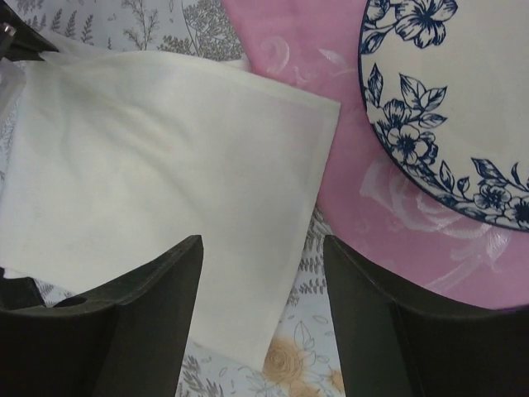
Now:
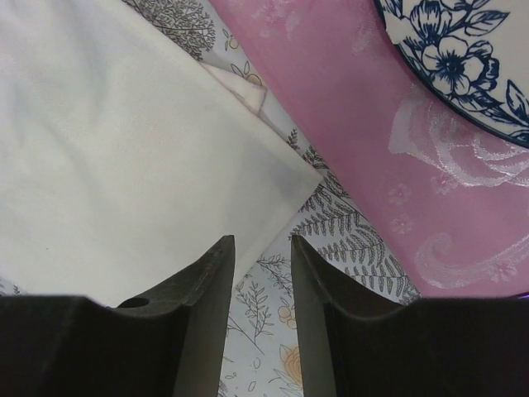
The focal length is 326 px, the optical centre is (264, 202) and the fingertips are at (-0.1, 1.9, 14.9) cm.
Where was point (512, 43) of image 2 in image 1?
[447, 137]
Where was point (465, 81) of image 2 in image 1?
[414, 155]
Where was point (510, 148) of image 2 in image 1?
[441, 206]
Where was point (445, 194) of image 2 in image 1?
[395, 232]
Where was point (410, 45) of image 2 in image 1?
[381, 126]
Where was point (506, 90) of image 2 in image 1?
[440, 166]
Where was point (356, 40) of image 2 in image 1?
[347, 116]
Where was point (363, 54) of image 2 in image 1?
[351, 125]
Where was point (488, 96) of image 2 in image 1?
[427, 168]
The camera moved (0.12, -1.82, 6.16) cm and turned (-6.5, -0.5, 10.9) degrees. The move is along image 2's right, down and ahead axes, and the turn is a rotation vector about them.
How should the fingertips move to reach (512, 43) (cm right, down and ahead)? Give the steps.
Match in image 1: (447, 137)
Lens distortion: small
With the camera's turn undone = (447, 137) rotated by (6.5, 0.5, -10.9) degrees = (438, 62)
Shift in x = 438 - 512 = -74 px
Pixels from centre = 438 - 264 = 174 px
Depth = (focal length * move right - pixels from centre * move ahead) / shift = (326 * 0.12 - 174 * 6.16) / (-74) = (39.12 - 1071.84) / (-74) = -1032.72 / (-74) = 14.0 cm
Right of the camera ≈ 10.8 cm
Down from the camera ≈ -6.9 cm
From the fingertips = (right, down, depth) - fingertips = (10.8, -6.9, 14.0) - (-0.1, 1.9, 14.9) = (10.9, -8.8, -0.9) cm
Between the fingers? no
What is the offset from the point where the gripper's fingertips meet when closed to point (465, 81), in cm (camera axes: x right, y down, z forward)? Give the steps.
Match in image 1: (414, 155)
Lens distortion: small
With the camera's turn undone = (414, 155) rotated by (6.5, 0.5, -10.9) degrees = (406, 87)
Shift in x = 406 - 465 = -59 px
Pixels from centre = 406 - 264 = 142 px
Depth = (focal length * move right - pixels from centre * move ahead) / shift = (326 * 0.12 - 142 * 6.16) / (-59) = (39.12 - 874.72) / (-59) = -835.6 / (-59) = 14.2 cm
Right of the camera = (x - centre x) * depth / focal length = (465 - 264) * 14.2 / 326 = 8.8 cm
Down from the camera = (y - centre y) * depth / focal length = (81 - 202) * 14.2 / 326 = -5.3 cm
From the fingertips = (right, down, depth) - fingertips = (8.8, -5.3, 14.2) - (-0.1, 1.9, 14.9) = (8.9, -7.2, -0.7) cm
Between the fingers? no
